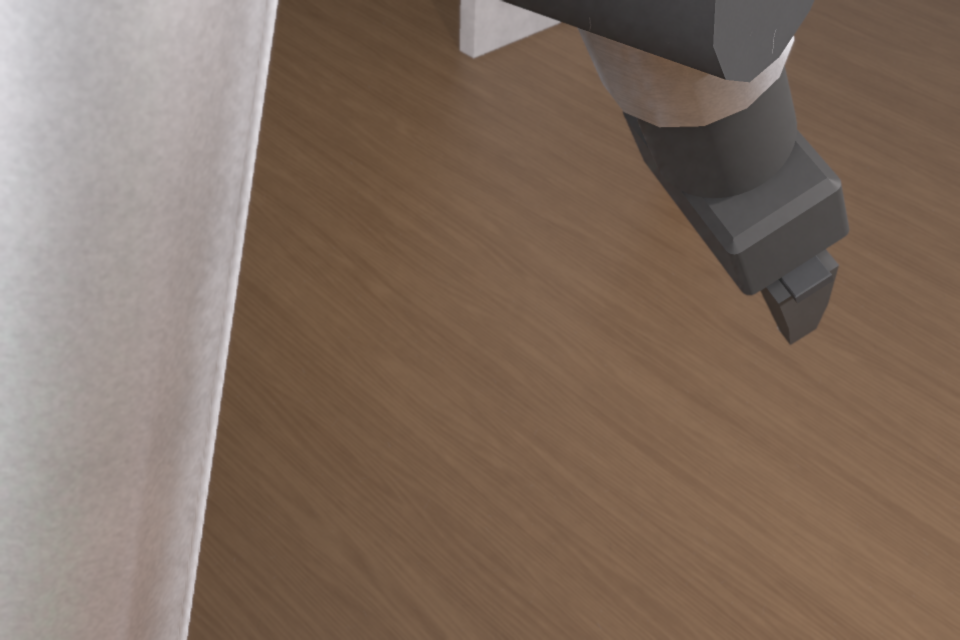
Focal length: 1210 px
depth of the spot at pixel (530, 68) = 265 centimeters
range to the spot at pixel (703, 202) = 42 centimeters
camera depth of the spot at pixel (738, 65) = 31 centimeters
